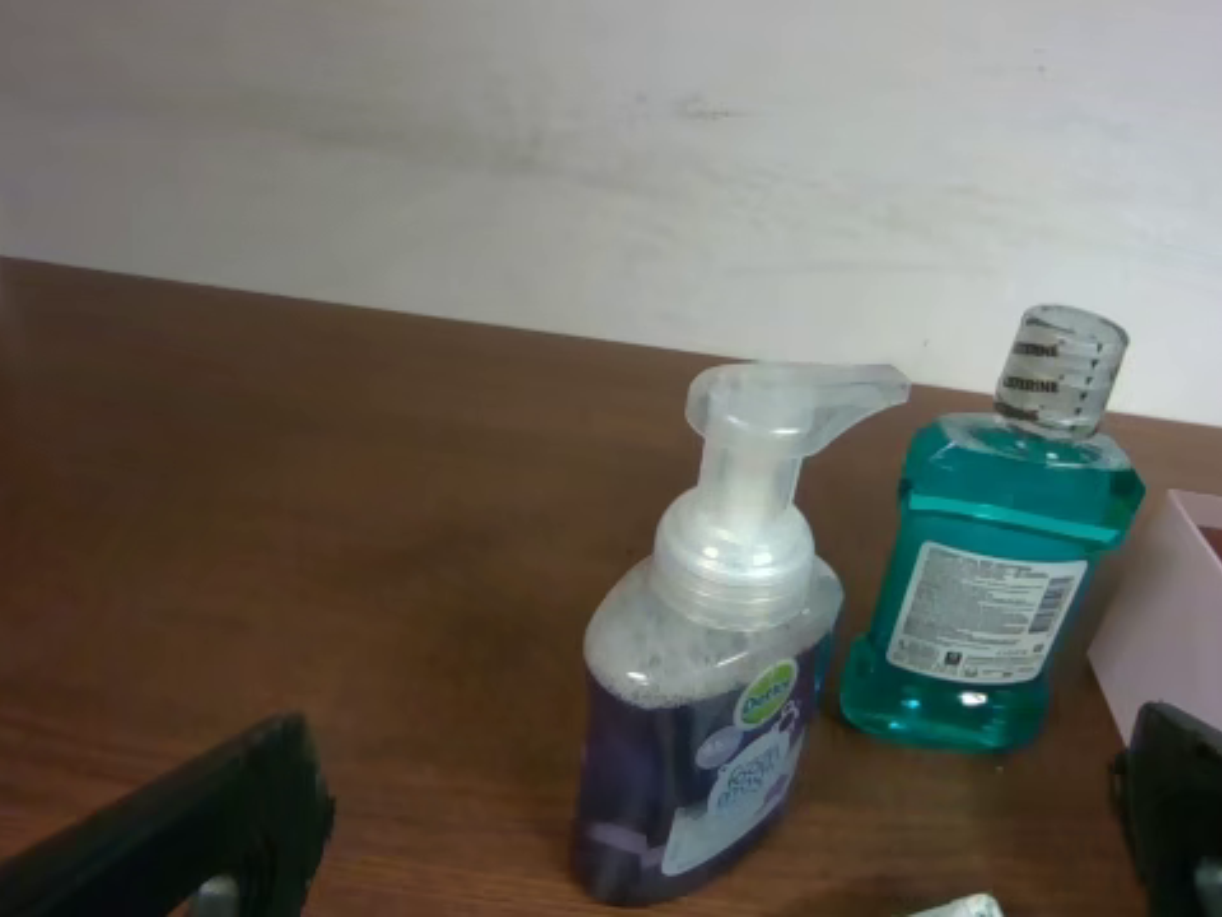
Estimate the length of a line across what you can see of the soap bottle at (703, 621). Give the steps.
True span ~ 6.5 cm
Edge pixels: (610, 594), (827, 658)
Span in the image = sqrt((827 - 610)**2 + (658 - 594)**2) = 226 px
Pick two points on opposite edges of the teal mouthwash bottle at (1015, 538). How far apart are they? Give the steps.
True span ~ 7.1 cm
Edge pixels: (900, 487), (1091, 572)
Span in the image = sqrt((1091 - 900)**2 + (572 - 487)**2) = 209 px
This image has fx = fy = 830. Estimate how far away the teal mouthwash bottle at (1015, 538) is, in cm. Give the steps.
Depth = focal length * true span / span in the image = 830 * 7.1 / 209 = 28.2 cm
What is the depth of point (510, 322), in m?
0.619
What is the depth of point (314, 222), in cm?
58.8
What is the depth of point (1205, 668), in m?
0.293
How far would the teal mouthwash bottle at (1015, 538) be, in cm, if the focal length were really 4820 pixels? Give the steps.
Depth = focal length * true span / span in the image = 4820 * 7.1 / 209 = 163.7 cm
